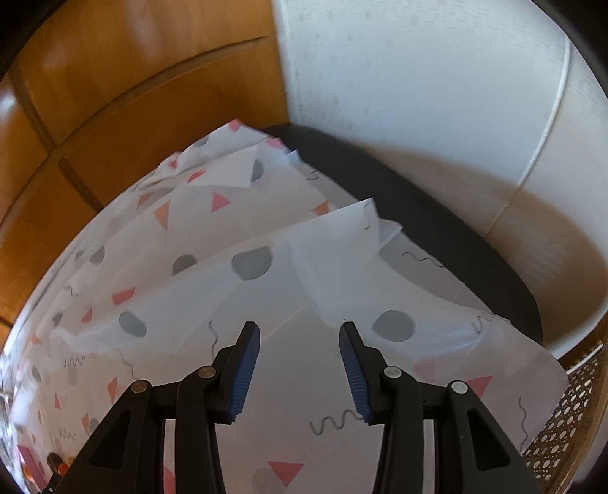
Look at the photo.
Operator: The spot at pixel (280, 184): less than 20 centimetres from camera? True or false?
Robot: False.
Operator: What distance separates the spot at pixel (325, 445) from the camera? Answer in cm.
Robot: Estimated at 14 centimetres.
Operator: What's the distance to the spot at pixel (483, 317) from the camera position? Answer in cm.
Robot: It's about 14 centimetres away.
Operator: the depth at the spot at pixel (143, 165)? Answer in cm.
Robot: Estimated at 29 centimetres.
Operator: Tell me how far into the scene the spot at pixel (142, 193) sits, measured from the camera. Answer in cm.
Robot: I'd estimate 29 centimetres.
Operator: How far apart are the spot at pixel (142, 193) and the spot at pixel (325, 445) in real space, point to point? Answer in cm.
Robot: Best guess: 39 centimetres.
Operator: Kindly provide the distance between the spot at pixel (143, 165) and the spot at pixel (483, 317). Answer in cm.
Robot: Looks like 47 centimetres.
